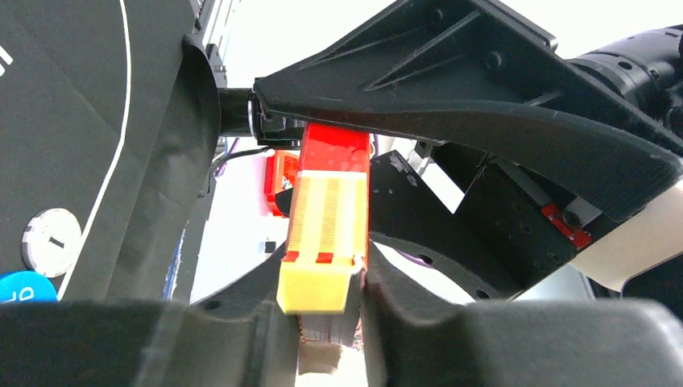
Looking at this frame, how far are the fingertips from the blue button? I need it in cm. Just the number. 16.3
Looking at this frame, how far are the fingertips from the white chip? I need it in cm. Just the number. 16.9
